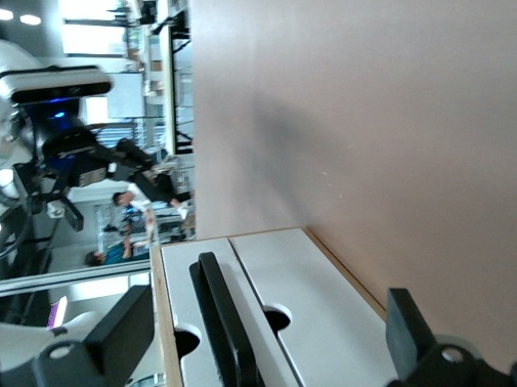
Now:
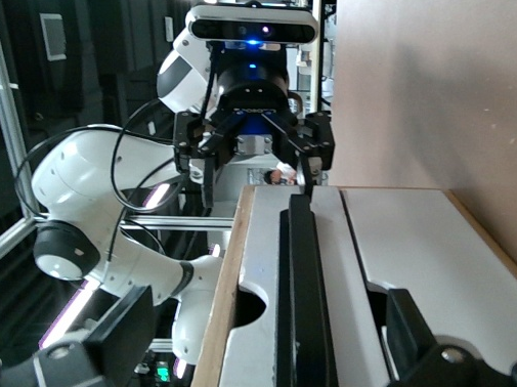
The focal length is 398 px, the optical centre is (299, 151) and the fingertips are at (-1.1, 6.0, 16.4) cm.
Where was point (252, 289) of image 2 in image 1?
[185, 328]
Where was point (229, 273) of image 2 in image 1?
[165, 321]
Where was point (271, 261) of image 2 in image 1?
[194, 305]
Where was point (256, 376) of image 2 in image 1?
[208, 380]
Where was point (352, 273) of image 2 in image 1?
[252, 303]
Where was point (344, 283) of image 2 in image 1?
[249, 310]
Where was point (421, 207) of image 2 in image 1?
[288, 244]
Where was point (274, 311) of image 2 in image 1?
[207, 339]
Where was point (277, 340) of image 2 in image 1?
[215, 356]
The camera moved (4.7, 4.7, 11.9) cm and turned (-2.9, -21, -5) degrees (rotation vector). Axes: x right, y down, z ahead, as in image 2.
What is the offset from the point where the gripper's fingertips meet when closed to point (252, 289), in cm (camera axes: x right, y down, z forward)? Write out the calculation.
Same point in image 1: (185, 328)
Lens distortion: small
Without the rotation = (185, 328) rotated by (2.9, 21, 5) degrees = (321, 294)
Parallax in x = 321 − 252 = 69 px
Pixels from centre = 321 − 299 = 22 px
Depth = (focal length × move right − pixels from centre × move ahead) / parallax = (398 × 4.7 − 22 × 11.9) / 69 = (1870.6 − 261.8) / 69 = 1608.8 / 69 = 23.3 cm
Right of the camera = (x − centre x) × depth / focal length = (252 − 299) × 23.3 / 398 = -2.8 cm
Down from the camera = (y − centre y) × depth / focal length = (289 − 151) × 23.3 / 398 = 8.1 cm
From the fingertips = (right, down, depth) − fingertips = (-2.8, 8.1, 23.3) − (-1.1, 6.0, 16.4) = (-1.7, 2.1, 6.9) cm
Between the fingers? no
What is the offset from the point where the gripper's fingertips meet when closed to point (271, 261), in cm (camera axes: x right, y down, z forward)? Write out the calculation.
Same point in image 1: (194, 305)
Lens distortion: small
Without the rotation = (194, 305) rotated by (2.9, 21, 5) degrees = (331, 275)
Parallax in x = 331 − 271 = 60 px
Pixels from centre = 331 − 299 = 32 px
Depth = (focal length × move right − pixels from centre × move ahead) / parallax = (398 × 4.7 − 32 × 11.9) / 60 = (1870.6 − 380.8) / 60 = 1489.8 / 60 = 24.8 cm
Right of the camera = (x − centre x) × depth / focal length = (271 − 299) × 24.8 / 398 = -1.7 cm
Down from the camera = (y − centre y) × depth / focal length = (261 − 151) × 24.8 / 398 = 6.9 cm
From the fingertips = (right, down, depth) − fingertips = (-1.7, 6.9, 24.8) − (-1.1, 6.0, 16.4) = (-0.6, 0.9, 8.4) cm
Between the fingers? no
